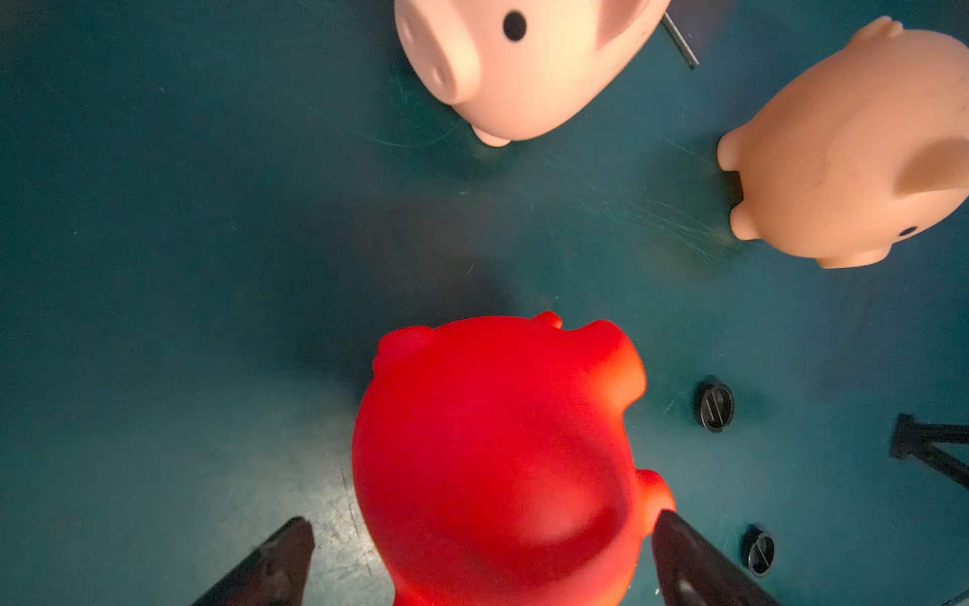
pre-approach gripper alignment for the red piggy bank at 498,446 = Right 5 millimetres, up 17 millimetres
